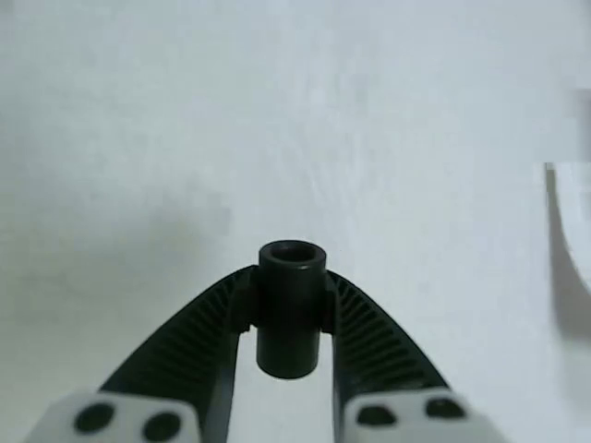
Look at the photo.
estimated depth of the black sleeve at [291, 323] (m): 0.124
the spot at pixel [149, 32] distance from lens (m): 0.198
line length the black sleeve at [291, 323] to the spot at pixel [190, 149] (m): 0.107
deeper of the spot at pixel [456, 366] and the spot at pixel [363, 321]: spot at pixel [456, 366]
the spot at pixel [190, 149] depth from viewpoint (m): 0.194
